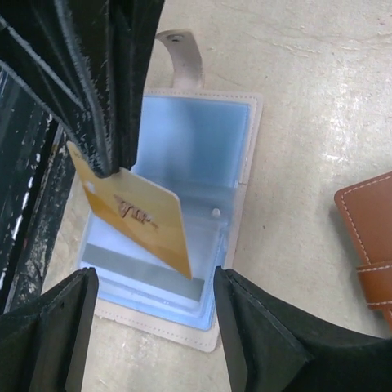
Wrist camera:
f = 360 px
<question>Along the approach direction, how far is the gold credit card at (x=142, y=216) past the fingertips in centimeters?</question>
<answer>Close to 2.7 centimetres.</answer>
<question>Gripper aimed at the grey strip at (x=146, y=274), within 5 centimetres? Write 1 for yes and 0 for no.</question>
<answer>0</answer>
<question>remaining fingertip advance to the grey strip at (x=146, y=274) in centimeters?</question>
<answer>3.7 centimetres from the fingertips.</answer>
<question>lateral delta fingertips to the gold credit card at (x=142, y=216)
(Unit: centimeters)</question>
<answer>Approximately 0.6 centimetres left.</answer>
